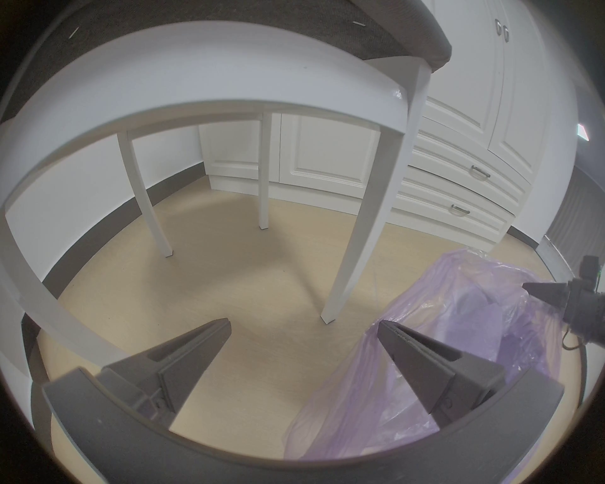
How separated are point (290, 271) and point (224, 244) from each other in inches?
9.03

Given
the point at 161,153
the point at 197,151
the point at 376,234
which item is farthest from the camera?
the point at 197,151

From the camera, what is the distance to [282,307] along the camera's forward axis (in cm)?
35.0

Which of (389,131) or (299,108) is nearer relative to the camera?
(299,108)

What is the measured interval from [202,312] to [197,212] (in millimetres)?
465

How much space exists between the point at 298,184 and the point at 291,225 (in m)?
0.19

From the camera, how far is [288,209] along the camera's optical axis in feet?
2.23

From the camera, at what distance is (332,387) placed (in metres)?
0.23

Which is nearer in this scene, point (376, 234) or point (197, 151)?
point (376, 234)

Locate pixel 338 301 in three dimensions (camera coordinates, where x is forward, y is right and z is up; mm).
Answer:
(265, 62, -101)

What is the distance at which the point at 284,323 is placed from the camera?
321mm

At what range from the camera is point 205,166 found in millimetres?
685

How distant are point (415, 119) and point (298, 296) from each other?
14.76 inches

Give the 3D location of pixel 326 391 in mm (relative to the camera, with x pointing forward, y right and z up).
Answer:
(224, 43, -263)

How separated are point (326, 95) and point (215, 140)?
2.499 ft

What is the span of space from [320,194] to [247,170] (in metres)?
0.34

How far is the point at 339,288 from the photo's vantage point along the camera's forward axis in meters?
0.25

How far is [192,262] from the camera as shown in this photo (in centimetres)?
41.6

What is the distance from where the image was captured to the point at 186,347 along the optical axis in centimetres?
5.4

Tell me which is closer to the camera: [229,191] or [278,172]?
[278,172]

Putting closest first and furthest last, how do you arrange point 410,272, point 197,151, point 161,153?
point 410,272, point 161,153, point 197,151

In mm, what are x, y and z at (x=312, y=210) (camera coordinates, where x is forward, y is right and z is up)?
(695, 46, 139)

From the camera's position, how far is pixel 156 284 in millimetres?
339
